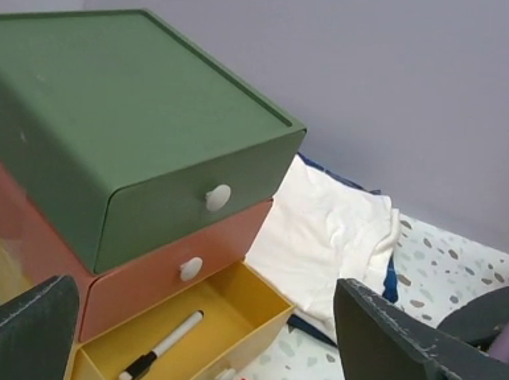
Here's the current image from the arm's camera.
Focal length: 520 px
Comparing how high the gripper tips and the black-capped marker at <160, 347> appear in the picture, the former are higher.
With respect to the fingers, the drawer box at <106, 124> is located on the left.
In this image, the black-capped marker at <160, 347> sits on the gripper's left.
